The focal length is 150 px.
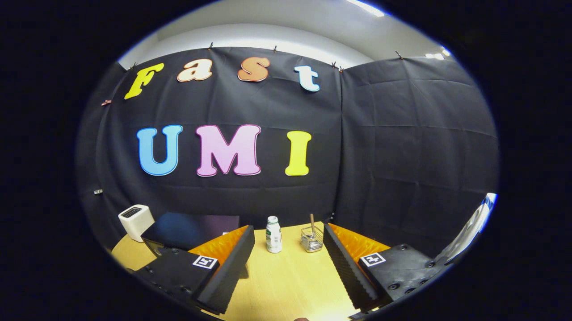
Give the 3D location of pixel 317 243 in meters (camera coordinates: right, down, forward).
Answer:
(0.115, 0.362, 0.515)

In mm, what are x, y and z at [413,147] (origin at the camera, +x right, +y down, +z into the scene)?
(688, -122, 594)

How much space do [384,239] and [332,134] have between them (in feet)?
3.022

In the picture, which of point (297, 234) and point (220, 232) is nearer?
point (220, 232)

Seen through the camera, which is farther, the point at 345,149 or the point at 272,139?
the point at 345,149

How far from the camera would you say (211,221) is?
417 millimetres

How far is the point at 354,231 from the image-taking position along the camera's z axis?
901 mm

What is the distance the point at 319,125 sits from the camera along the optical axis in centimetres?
95.6

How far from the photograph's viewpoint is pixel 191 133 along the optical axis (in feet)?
2.130

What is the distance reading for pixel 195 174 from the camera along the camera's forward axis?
0.677 m

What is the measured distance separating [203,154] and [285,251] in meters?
0.679

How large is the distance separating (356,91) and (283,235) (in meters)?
1.199

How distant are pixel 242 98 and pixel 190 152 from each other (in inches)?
18.22

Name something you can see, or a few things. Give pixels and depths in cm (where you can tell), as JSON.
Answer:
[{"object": "dark toaster oven", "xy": [190, 229], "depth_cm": 33.8}, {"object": "white bottle", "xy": [273, 234], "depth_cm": 47.9}, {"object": "worktop", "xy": [286, 281]}, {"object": "wire holder", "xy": [312, 239]}, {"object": "small white box", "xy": [136, 221]}]

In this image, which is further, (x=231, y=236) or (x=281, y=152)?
(x=281, y=152)

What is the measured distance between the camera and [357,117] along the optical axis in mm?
915

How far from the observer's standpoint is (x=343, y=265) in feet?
0.244

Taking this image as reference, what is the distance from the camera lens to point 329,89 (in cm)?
97.8
